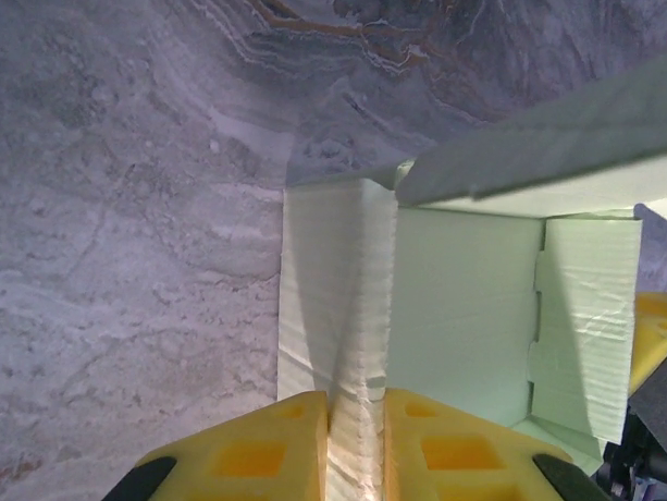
- how much farther the spot at pixel 521,375 is than the spot at pixel 481,247: 33 millimetres
- closest between the spot at pixel 576,10 and the spot at pixel 506,301: The spot at pixel 506,301
- the spot at pixel 506,301–the spot at pixel 539,92 distance: 109 millimetres
- the spot at pixel 587,232 or the spot at pixel 73,174 in front: The spot at pixel 73,174
- the spot at pixel 539,92 z distance from camera: 211 millimetres
- line length the spot at pixel 73,174 to the spot at pixel 481,247: 139 millimetres
